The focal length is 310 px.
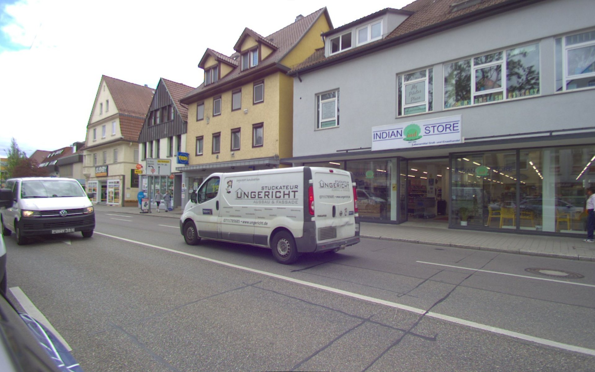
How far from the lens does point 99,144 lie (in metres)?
38.7

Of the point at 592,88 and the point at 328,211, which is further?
the point at 592,88

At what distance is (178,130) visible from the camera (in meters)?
25.8

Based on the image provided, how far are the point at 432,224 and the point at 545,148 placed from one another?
4731mm

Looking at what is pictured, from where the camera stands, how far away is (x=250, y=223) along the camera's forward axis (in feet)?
22.2

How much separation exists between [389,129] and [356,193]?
833 cm

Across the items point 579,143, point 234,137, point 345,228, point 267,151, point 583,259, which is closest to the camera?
point 345,228

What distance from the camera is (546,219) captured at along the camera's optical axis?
34.6 ft

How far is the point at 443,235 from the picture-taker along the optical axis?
10.4 m

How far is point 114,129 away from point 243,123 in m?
23.3

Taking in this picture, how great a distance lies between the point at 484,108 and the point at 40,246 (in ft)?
49.0

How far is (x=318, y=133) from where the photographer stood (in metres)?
16.4

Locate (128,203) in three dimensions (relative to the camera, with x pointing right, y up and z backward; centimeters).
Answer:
(-1789, -200, -3369)

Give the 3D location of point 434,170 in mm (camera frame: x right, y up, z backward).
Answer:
(8301, 817, -18055)

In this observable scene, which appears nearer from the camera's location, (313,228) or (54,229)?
(313,228)

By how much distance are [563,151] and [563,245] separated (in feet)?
19.8

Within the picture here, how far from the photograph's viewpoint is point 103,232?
11.4 meters

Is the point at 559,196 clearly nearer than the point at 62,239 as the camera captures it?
No

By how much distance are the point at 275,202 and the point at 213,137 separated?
17.8 metres

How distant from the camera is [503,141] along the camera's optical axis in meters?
10.1

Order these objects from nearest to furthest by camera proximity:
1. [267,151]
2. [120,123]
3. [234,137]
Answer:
[267,151]
[234,137]
[120,123]

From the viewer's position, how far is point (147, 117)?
119ft

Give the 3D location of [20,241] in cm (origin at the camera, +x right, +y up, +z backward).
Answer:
(-811, -162, -919)
